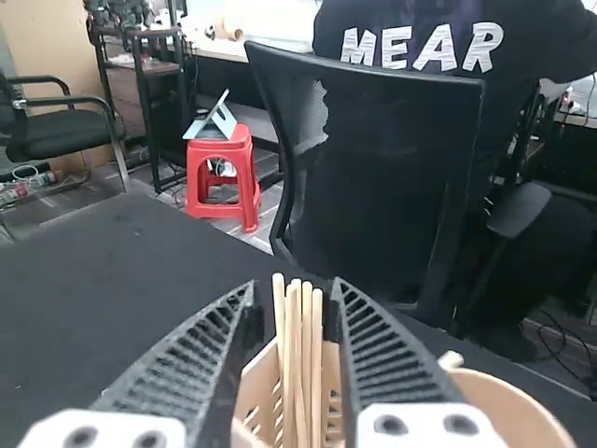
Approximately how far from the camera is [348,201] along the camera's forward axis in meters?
0.750

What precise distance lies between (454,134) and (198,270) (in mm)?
406

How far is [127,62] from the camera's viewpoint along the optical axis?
6.169ft

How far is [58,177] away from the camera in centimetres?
205.4

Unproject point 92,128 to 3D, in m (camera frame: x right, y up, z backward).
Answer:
(-0.754, 0.337, -1.602)

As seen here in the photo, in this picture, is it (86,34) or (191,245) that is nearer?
(191,245)

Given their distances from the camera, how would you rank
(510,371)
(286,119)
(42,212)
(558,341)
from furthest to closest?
(42,212)
(558,341)
(286,119)
(510,371)

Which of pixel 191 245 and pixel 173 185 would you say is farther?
pixel 173 185

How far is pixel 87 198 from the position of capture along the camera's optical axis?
192.8 cm

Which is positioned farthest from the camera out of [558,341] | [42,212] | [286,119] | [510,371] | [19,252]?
[42,212]

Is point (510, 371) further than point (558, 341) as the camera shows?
No

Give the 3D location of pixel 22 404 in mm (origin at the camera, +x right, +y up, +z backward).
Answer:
(-235, -162, -367)

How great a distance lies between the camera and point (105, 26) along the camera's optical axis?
1.792 meters

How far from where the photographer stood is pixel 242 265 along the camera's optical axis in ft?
1.711

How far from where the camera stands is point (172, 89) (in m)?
1.948

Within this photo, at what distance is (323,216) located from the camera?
79.7 cm

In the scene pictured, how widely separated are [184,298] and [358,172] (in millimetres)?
365

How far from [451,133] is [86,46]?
6.092 ft

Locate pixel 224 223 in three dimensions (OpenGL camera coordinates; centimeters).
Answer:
(-28.9, -2.4, -177.5)

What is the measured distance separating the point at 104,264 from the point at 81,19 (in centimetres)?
176.4

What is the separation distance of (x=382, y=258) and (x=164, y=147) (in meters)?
1.614

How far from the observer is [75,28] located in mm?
1855

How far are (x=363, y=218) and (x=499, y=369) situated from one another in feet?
1.299
